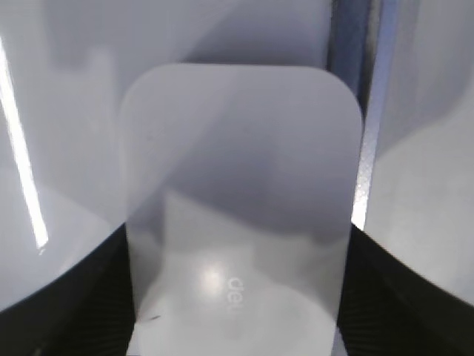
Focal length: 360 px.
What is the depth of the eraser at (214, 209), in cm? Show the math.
Actual size ~ 5.7 cm
Opposite edges: (130, 209), (351, 209)
Apparent size = 351 - 130 = 221 px
Distance = focal length * actual size / apparent size = 360 * 5.7 / 221 = 9.3 cm
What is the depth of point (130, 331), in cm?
10.4
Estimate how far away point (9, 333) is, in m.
0.062
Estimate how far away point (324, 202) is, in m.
0.093
